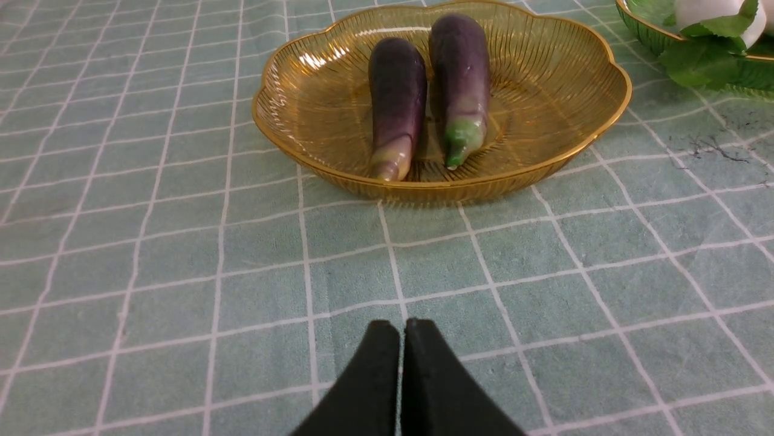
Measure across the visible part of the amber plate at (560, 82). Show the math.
Physical size ≈ 23.4 cm
Edges: (252, 114), (631, 91)
Apparent size = √((631 - 252)² + (114 - 91)²) = 380 px
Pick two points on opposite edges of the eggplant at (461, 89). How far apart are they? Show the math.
Physical size ≈ 3.4 cm
Edges: (441, 93), (490, 85)
Apparent size = √((490 - 441)² + (93 - 85)²) = 50 px
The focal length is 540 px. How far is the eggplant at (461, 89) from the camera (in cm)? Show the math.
Depth = focal length × physical size / apparent size = 540 × 3.4 / 50 = 36.7 cm
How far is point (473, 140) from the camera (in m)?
0.344
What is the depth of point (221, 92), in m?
0.452
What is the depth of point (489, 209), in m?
0.322
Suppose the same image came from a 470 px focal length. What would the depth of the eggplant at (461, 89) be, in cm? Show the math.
Depth = focal length × physical size / apparent size = 470 × 3.4 / 50 = 32.0 cm
